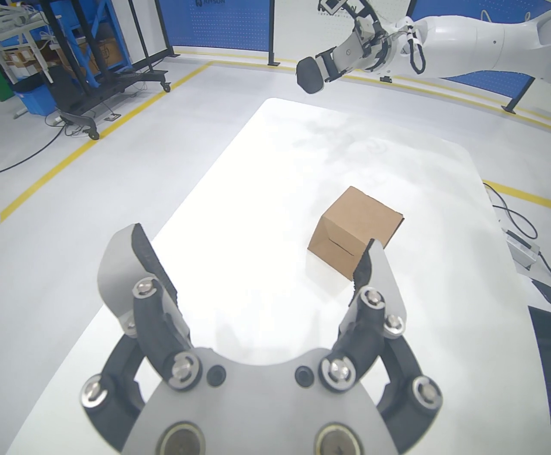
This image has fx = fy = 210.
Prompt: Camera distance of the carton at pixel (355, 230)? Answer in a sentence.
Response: Relative to the camera, the carton at pixel (355, 230) sits at a depth of 0.251 metres.

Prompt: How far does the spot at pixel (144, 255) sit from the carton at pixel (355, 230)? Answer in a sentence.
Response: A string stretched from the carton at pixel (355, 230) to the spot at pixel (144, 255) would measure 0.231 metres.

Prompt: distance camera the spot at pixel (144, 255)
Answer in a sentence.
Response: In this image, the depth of the spot at pixel (144, 255) is roughly 0.091 metres.

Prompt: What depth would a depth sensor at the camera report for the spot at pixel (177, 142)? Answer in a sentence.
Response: The range from the camera to the spot at pixel (177, 142) is 1.562 metres.

